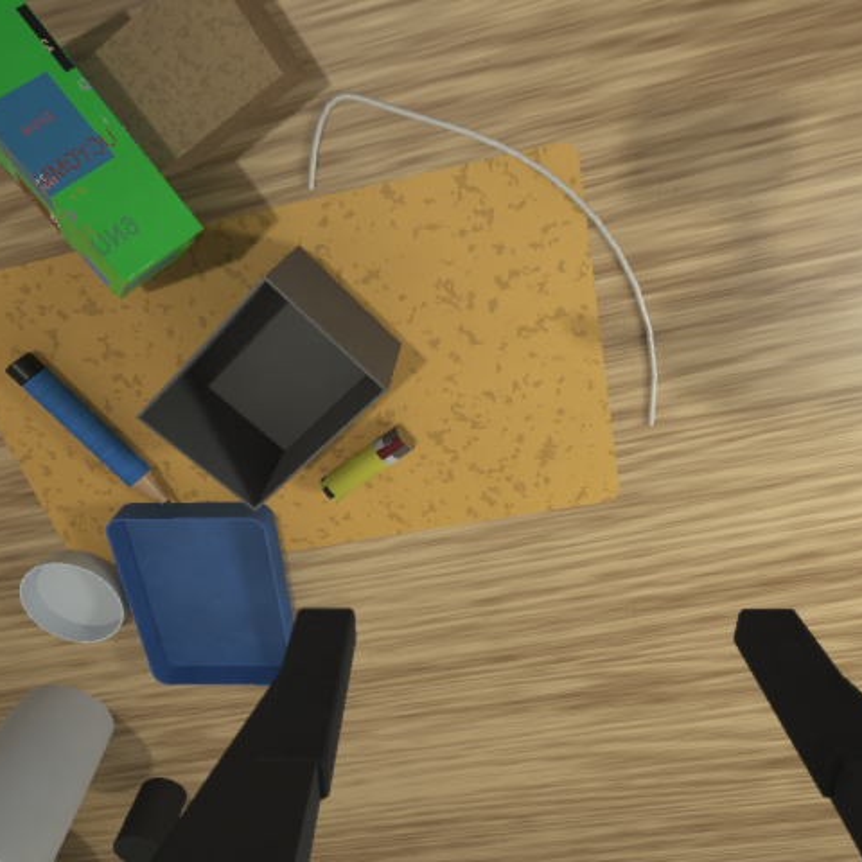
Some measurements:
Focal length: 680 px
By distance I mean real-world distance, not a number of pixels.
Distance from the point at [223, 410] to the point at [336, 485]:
84mm
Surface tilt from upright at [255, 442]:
0°
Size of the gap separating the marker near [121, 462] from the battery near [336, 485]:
105mm
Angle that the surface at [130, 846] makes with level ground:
1°
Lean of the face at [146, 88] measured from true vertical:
90°
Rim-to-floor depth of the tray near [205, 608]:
18mm
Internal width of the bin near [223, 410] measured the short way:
78mm
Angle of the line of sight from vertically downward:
27°
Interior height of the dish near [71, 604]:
14mm
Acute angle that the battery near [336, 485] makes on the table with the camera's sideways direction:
39°
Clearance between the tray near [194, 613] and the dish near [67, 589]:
6mm
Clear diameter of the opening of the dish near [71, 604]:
71mm
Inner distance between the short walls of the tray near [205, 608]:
151mm
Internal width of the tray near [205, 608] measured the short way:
107mm
